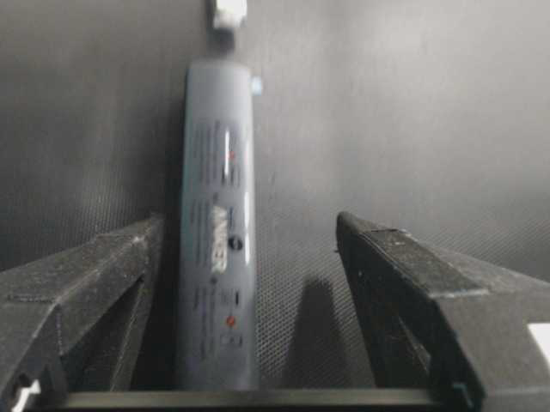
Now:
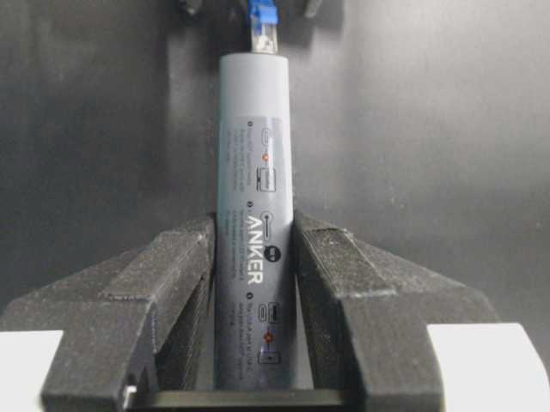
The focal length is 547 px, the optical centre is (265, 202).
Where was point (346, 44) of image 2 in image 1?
out of view
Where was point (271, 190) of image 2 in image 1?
moved
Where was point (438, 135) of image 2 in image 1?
[447, 58]
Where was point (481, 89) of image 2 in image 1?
[491, 14]
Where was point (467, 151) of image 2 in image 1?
[482, 79]
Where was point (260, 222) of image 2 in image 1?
moved
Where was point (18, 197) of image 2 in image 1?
out of view
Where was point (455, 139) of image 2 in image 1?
[466, 64]
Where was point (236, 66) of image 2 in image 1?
moved
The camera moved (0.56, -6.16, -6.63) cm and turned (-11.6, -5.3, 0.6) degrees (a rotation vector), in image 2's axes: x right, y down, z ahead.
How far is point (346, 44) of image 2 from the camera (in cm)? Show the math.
Match in image 1: out of view, so can't triangulate
Depth by eye ~ 24.2 cm
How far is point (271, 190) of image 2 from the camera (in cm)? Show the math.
Match in image 1: it moved, so can't triangulate
Depth by eye ~ 14.8 cm
